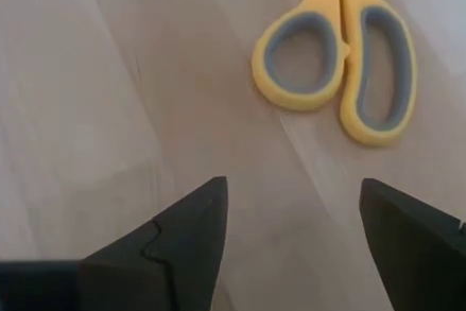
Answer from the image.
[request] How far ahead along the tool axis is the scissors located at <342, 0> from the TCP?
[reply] 0.081 metres
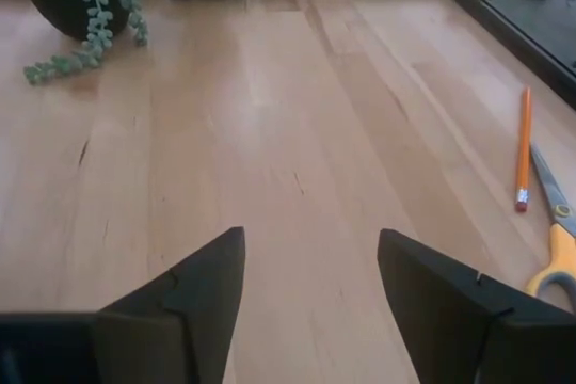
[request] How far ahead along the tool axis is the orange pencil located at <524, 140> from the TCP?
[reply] 0.222 metres
